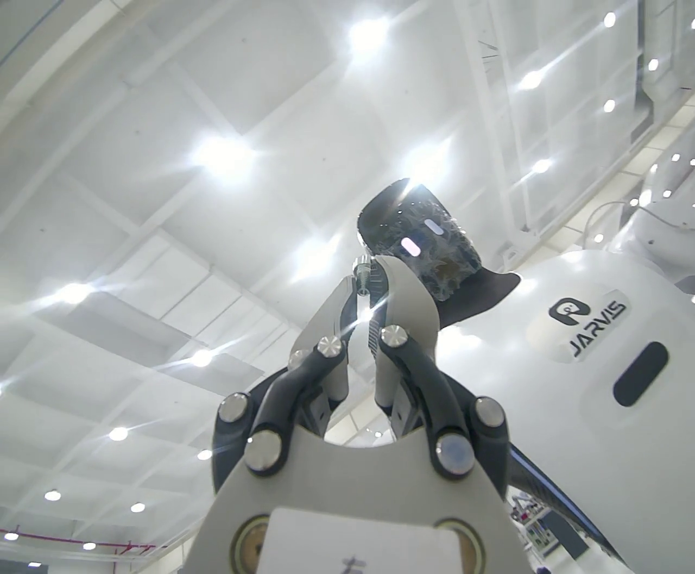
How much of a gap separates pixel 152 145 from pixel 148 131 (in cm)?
11.1

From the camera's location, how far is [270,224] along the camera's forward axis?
270.3 cm

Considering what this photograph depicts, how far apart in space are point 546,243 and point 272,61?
459.7 cm

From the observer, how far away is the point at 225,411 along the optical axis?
68 mm

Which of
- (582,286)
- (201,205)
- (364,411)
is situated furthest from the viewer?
(364,411)

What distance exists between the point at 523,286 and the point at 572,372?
0.456 feet

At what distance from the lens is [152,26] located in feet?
5.93

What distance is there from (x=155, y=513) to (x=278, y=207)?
5395 millimetres

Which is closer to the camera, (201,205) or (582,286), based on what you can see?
(582,286)

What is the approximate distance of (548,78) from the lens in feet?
9.78

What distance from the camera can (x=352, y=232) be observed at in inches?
121.18

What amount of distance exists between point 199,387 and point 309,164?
3.22 metres

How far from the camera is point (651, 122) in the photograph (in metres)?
3.86

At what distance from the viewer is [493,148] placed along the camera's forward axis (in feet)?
10.37

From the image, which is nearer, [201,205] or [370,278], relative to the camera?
[370,278]

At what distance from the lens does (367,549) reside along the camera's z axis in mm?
44

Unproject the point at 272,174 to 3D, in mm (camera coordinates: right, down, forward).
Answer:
(-990, -972, 2489)

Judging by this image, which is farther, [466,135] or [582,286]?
[466,135]

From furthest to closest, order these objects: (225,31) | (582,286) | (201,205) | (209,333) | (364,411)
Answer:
(364,411), (209,333), (201,205), (225,31), (582,286)

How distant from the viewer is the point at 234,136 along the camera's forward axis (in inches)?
88.80

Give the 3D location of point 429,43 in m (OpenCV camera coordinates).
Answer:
(0.620, -2.264, 2.443)

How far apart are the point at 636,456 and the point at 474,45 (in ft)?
11.69

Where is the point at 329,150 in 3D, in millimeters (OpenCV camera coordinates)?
(-409, -1252, 2571)
